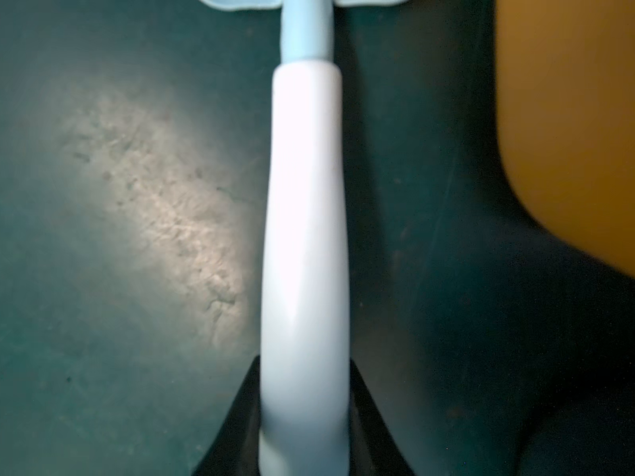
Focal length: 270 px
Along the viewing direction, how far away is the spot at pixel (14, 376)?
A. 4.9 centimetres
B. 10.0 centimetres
B.
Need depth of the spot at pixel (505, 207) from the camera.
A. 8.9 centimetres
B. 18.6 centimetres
A.
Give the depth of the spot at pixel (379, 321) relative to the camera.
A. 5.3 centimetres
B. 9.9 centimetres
B.
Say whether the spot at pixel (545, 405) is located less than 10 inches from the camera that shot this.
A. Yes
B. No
A.
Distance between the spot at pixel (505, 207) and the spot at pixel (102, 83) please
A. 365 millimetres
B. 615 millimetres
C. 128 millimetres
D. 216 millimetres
C.
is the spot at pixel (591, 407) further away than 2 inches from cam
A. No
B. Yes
B.
